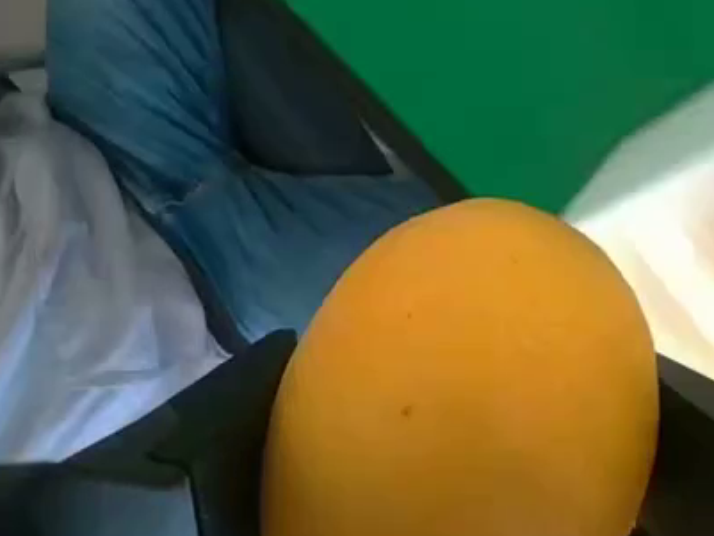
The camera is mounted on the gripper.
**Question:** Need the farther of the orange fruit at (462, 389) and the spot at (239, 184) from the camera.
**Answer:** spot at (239, 184)

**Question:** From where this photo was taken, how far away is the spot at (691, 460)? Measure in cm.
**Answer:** 7.6

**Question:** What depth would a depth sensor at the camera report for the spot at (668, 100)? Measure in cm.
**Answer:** 19.7

